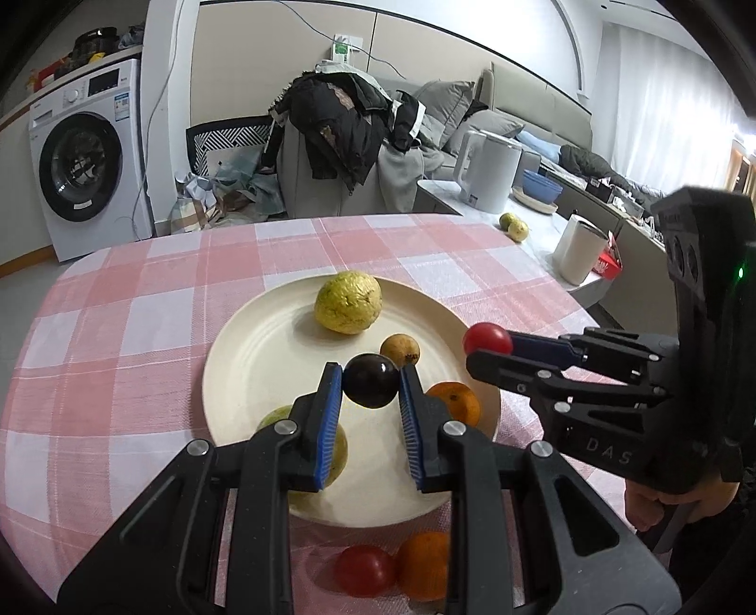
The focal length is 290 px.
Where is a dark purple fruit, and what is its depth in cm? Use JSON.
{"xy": [370, 387], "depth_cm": 10.9}
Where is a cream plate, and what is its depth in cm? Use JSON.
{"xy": [246, 359], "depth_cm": 17.9}
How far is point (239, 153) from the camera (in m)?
1.211
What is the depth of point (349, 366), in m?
0.116
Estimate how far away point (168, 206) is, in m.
0.896
